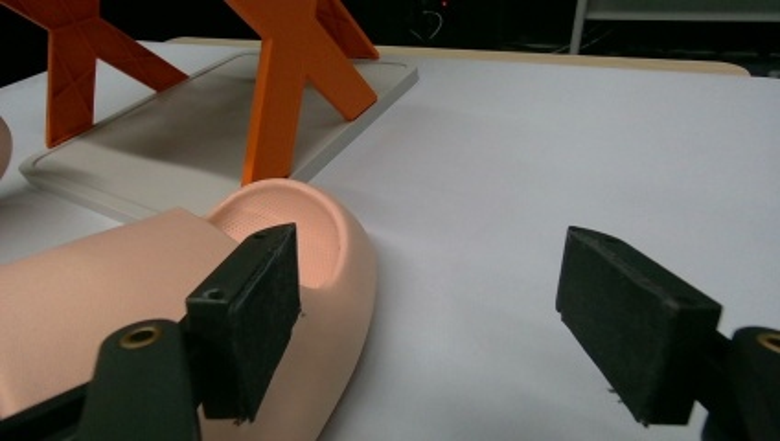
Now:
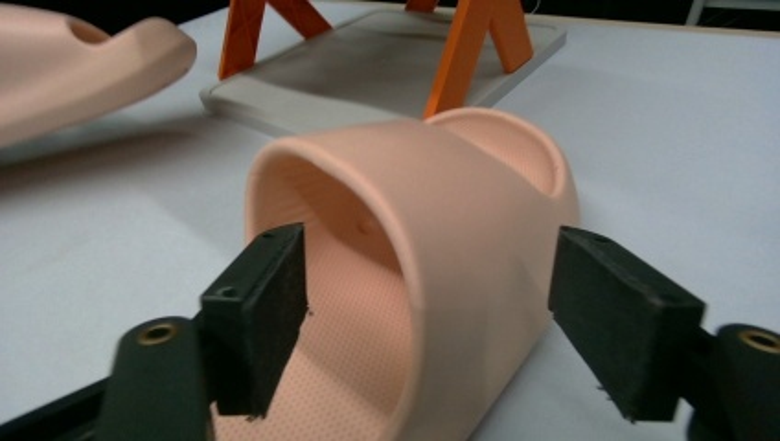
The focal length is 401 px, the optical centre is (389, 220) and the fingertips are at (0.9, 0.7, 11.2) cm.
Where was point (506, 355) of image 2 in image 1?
out of view
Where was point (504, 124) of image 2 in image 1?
[304, 196]
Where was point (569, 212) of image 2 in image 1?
[349, 296]
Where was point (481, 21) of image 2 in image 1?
[293, 78]
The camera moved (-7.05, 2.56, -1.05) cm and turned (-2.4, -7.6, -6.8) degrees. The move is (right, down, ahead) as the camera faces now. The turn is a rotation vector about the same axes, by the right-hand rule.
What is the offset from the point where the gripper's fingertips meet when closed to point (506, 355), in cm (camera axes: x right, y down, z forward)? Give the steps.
Same point in image 1: out of view, so can't triangulate
Depth ≈ 12.3 cm
Right of the camera = (x - centre x) * depth / focal length = (506 - 389) * 12.3 / 401 = 3.6 cm
Down from the camera = (y - centre y) * depth / focal length = (355 - 220) * 12.3 / 401 = 4.1 cm
From the fingertips = (right, down, depth) - fingertips = (3.6, 4.1, 12.3) - (0.9, 0.7, 11.2) = (2.7, 3.4, 1.1) cm
Between the fingers? no
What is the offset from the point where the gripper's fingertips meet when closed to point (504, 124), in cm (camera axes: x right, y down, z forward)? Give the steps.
Same point in image 1: (304, 196)
Lens distortion: small
Corrected for the turn = (304, 196) rotated by (2.4, 7.6, 6.8) degrees = (362, 173)
Shift in x = 362 - 504 = -142 px
Pixels from centre = 362 - 389 = -27 px
Depth = (focal length * move right - pixels from centre * move ahead) / shift = (401 * (-7.05) - (-27) * (-1.05)) / (-142) = (-2827.05 - 28.35) / (-142) = -2855.4 / (-142) = 20.1 cm
Right of the camera = (x - centre x) * depth / focal length = (504 - 389) * 20.1 / 401 = 5.8 cm
Down from the camera = (y - centre y) * depth / focal length = (124 - 220) * 20.1 / 401 = -4.8 cm
From the fingertips = (right, down, depth) - fingertips = (5.8, -4.8, 20.1) - (0.9, 0.7, 11.2) = (4.9, -5.5, 8.9) cm
Between the fingers? no
